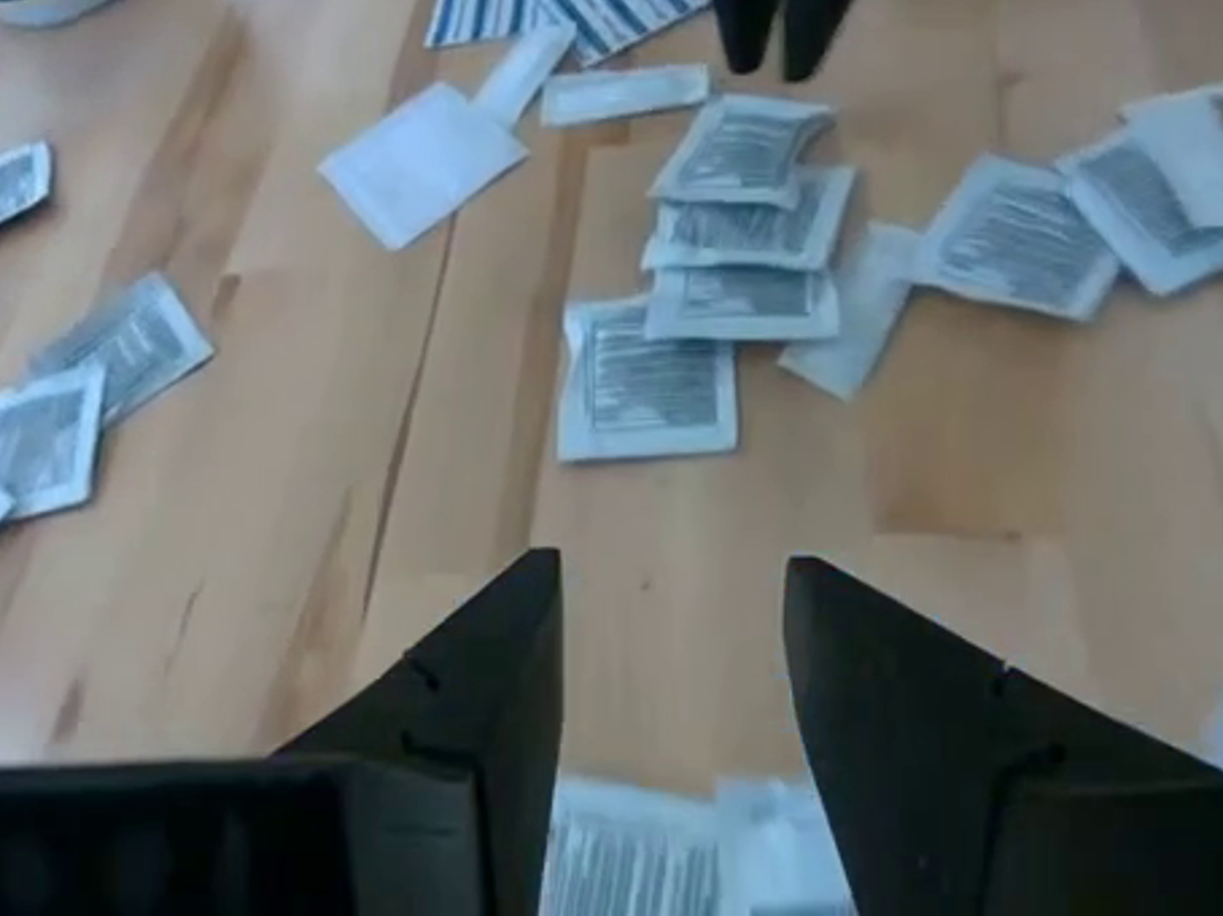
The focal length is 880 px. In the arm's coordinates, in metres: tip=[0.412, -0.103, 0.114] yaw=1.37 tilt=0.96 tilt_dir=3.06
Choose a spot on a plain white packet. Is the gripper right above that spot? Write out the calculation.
Plain white packet: at (424, 160)
Going straight down, the gripper lands at: (729, 779)
Error right in the picture ≈ -0.092 m
Error up in the picture ≈ 0.214 m
Picture right, in the arm's axes = (cos(yaw), sin(yaw)) = (cos(1.37), sin(1.37)) = (0.199, 0.980)
Picture up, in the arm's axes = (-sin(yaw), cos(yaw)) = (-0.980, 0.199)
Move = error right × picture right + error up × picture up = -0.092 × (0.199, 0.980) + 0.214 × (-0.980, 0.199) = (-0.228, -0.048) m
Goal = tip + move = (0.412, -0.103) + (-0.228, -0.048) = (0.184, -0.151) m
Length of the move = √((-0.228)² + (-0.048)²) = 0.233 m
Lined up (within 0.02 m)? 0.233 ≥ 0.02, so no
